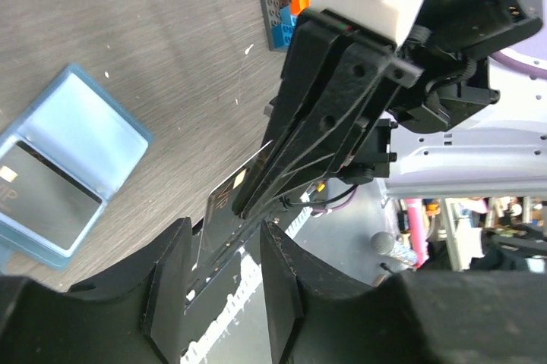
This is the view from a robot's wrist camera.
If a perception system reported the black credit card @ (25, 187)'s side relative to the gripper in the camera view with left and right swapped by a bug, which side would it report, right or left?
right
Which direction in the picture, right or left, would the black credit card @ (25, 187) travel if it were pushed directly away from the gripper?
left
